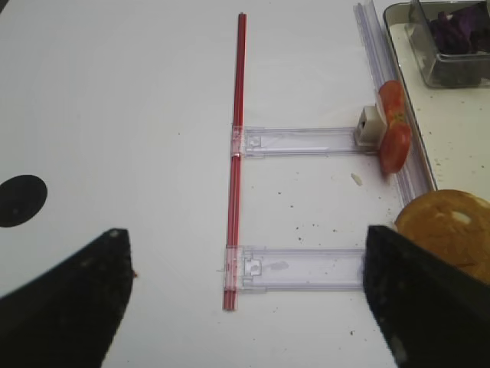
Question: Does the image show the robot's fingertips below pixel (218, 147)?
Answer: Yes

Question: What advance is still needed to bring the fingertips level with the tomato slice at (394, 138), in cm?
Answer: 22.6 centimetres

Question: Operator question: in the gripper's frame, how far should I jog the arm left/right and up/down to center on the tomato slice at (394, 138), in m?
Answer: Right 0.137 metres / down 0.031 metres

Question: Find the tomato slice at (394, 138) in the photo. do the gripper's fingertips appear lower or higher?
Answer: Lower

